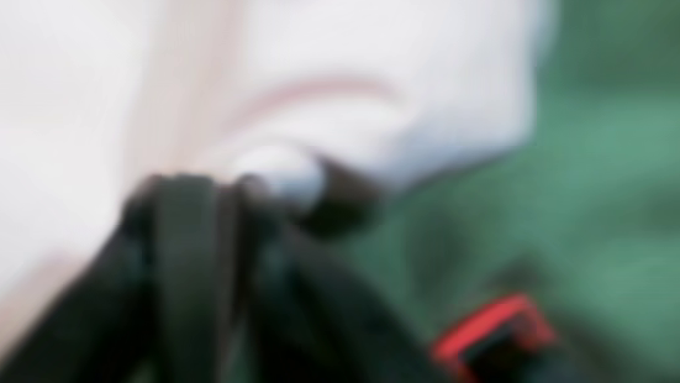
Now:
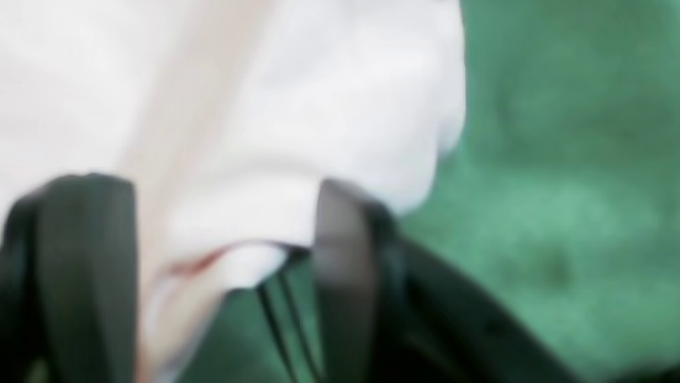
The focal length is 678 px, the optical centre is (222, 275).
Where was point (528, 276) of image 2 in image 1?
[635, 222]
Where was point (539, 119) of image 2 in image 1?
[634, 33]
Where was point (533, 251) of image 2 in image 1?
[639, 192]
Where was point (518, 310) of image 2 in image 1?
[627, 264]
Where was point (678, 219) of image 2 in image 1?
out of view
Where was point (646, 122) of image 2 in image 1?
out of view
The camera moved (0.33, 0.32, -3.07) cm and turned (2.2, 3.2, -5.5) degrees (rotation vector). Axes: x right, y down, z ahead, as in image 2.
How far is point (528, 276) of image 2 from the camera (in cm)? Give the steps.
In image 1: (635, 222)
Lens distortion: small
With the camera's turn undone = (635, 222) rotated by (-2.2, -3.2, 5.5) degrees = (586, 286)
Disparity in x = 586 - 528 = 58 px
Pixels from centre = 586 - 222 = 364 px
Depth = (focal length × move right - pixels from centre × move ahead) / disparity = (678 × 0.33 - 364 × (-3.07)) / 58 = (223.74 - (-1117.48)) / 58 = 1341.22 / 58 = 23.1 cm
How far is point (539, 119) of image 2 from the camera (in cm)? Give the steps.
In image 1: (634, 33)
Lens distortion: small
With the camera's turn undone = (634, 33) rotated by (-2.2, -3.2, 5.5) degrees = (598, 106)
Disparity in x = 598 - 539 = 59 px
Pixels from centre = 598 - 222 = 376 px
Depth = (focal length × move right - pixels from centre × move ahead) / disparity = (678 × 0.33 - 376 × (-3.07)) / 59 = (223.74 - (-1154.32)) / 59 = 1378.06 / 59 = 23.4 cm
